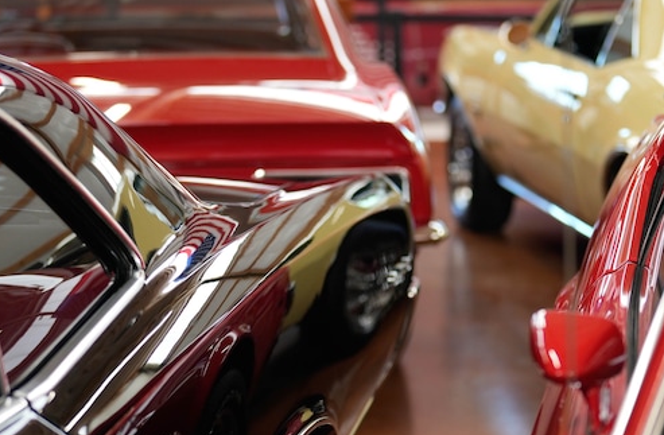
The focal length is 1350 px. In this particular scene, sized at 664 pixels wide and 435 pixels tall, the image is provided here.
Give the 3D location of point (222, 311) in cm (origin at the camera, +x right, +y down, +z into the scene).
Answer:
(-17, 15, 211)

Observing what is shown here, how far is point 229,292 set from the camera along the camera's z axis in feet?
7.14

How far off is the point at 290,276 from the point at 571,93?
2717 mm

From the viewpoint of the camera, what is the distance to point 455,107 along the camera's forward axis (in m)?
6.56

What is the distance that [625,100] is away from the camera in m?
4.40

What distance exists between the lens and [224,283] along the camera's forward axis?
2191 mm

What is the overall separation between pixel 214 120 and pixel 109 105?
33cm

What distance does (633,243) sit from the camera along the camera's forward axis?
2.44 metres

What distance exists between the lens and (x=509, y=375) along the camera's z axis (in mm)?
4571

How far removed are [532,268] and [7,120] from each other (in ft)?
14.1

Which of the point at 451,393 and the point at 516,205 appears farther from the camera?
the point at 516,205

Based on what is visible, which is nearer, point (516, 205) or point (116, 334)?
point (116, 334)

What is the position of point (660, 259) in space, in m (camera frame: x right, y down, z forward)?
(0.53, 0.07, 2.20)

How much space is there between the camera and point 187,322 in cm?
202

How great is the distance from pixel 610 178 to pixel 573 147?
12.7 inches

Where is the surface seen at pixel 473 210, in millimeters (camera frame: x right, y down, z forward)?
(683, -32, 6532)

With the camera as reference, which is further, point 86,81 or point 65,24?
point 65,24

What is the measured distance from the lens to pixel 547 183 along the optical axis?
17.3 feet

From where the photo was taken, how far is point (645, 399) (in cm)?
175

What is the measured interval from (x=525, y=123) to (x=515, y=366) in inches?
46.6

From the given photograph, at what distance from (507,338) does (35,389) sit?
342cm

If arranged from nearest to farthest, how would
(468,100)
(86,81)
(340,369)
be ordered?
(340,369), (86,81), (468,100)

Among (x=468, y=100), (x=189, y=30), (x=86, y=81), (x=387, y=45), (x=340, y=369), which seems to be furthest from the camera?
(x=387, y=45)
